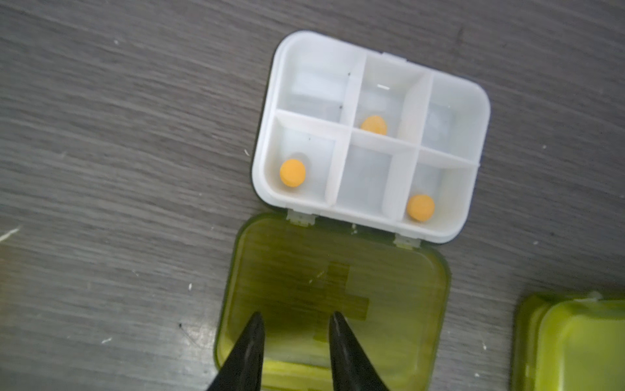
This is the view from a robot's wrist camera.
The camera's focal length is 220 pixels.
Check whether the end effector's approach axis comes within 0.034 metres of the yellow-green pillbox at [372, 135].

No.

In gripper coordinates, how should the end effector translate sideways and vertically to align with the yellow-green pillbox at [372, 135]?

The in-plane displacement from the gripper axis to the yellow-green pillbox at [372, 135] amounts to 0.028 metres right and 0.068 metres up.

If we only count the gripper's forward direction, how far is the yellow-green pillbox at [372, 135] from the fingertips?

Depth-wise, along the approach, the yellow-green pillbox at [372, 135] lies in front of the fingers by 0.030 metres.

